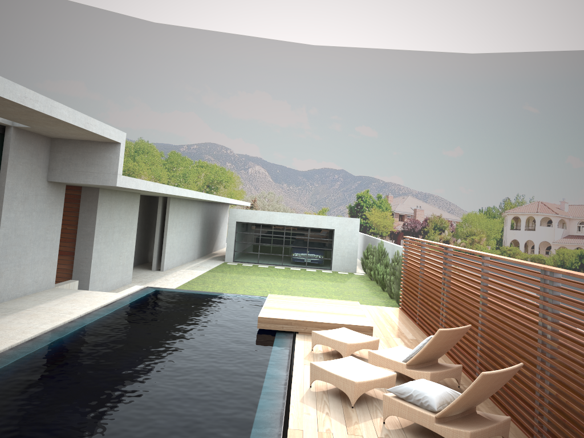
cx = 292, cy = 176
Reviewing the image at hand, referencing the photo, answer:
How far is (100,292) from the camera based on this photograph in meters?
11.1

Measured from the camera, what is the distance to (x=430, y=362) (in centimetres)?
671

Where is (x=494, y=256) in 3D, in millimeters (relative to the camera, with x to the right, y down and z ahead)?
(2561, 1016, 6384)

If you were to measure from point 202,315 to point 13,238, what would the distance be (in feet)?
12.7

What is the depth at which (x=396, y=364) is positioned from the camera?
21.3 ft

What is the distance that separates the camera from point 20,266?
9.89 meters

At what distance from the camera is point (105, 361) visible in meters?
6.49

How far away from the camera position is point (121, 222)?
15.1 meters

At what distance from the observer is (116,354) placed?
6805 millimetres

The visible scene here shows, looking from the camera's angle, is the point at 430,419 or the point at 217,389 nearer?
the point at 430,419

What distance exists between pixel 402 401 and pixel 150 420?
2474 mm

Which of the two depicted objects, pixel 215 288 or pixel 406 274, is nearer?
pixel 406 274

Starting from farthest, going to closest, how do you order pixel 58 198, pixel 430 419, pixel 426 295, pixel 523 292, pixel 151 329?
pixel 58 198, pixel 426 295, pixel 151 329, pixel 523 292, pixel 430 419

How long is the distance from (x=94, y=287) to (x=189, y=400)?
9.18 meters

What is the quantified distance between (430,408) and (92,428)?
3.14m

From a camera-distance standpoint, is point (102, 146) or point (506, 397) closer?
point (506, 397)

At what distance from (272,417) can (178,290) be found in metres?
7.59

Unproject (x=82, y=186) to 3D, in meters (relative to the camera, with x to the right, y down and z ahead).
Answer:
(-5.57, 0.27, 13.39)

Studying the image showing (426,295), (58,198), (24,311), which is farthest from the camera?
(58,198)

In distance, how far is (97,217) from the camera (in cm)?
1339

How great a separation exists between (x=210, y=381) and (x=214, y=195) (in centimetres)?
1594

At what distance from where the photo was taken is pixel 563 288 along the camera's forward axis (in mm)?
4788

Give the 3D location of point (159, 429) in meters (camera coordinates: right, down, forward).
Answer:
(-1.22, 2.33, 4.65)
